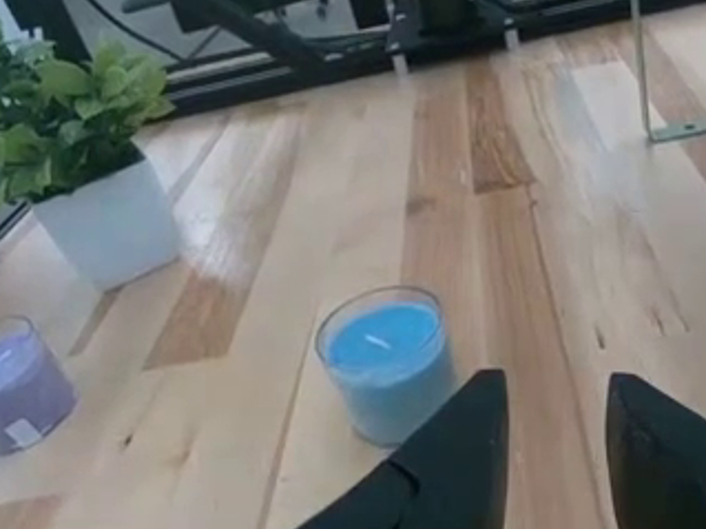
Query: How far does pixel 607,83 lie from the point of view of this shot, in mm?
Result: 540
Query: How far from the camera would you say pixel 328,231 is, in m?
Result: 0.462
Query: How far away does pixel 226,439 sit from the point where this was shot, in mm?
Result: 326
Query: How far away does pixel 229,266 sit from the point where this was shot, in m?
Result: 0.460
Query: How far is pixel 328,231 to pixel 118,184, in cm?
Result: 12.1
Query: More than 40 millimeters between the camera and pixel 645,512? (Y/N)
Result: Y.
